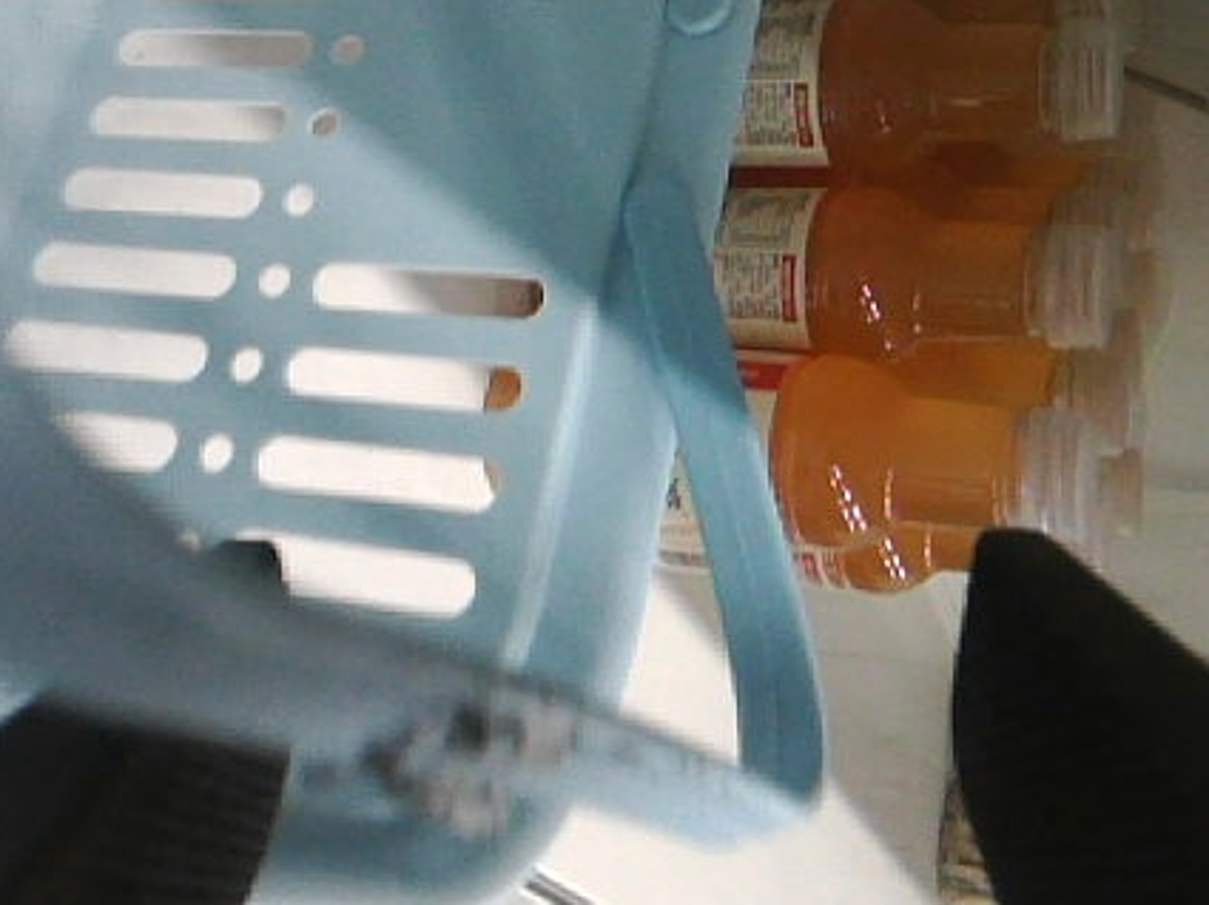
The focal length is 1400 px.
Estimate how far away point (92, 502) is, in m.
0.084
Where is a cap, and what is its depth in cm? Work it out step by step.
Pixel: (1082, 98)
Endpoints: (1083, 18), (1083, 140)
Span in the image = 140 − 18 = 122 px
Physical span ≈ 4.4 cm
Depth = focal length × physical span ÷ span in the image = 1400 × 4.4 ÷ 122 = 50.5 cm
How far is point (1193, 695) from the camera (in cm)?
8.8
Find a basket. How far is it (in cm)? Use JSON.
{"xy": [254, 52], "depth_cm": 29.6}
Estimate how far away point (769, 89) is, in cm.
49.0
